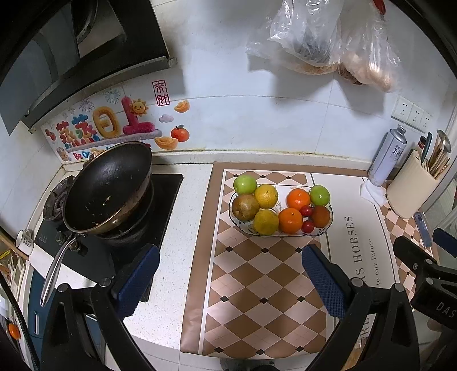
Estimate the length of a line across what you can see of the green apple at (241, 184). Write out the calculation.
True span ≈ 6.0 cm
Edges: (233, 185), (256, 183)
Span in the image = √((256 − 233)² + (185 − 183)²) = 23 px
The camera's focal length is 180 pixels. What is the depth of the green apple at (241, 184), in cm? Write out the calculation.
Depth = focal length × true span ÷ span in the image = 180 × 6.0 ÷ 23 = 47.0 cm
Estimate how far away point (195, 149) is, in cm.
58.4
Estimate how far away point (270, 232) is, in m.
0.376
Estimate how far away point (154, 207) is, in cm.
49.0
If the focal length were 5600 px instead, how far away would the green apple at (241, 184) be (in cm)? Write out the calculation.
Depth = focal length × true span ÷ span in the image = 5600 × 6.0 ÷ 23 = 1460.9 cm
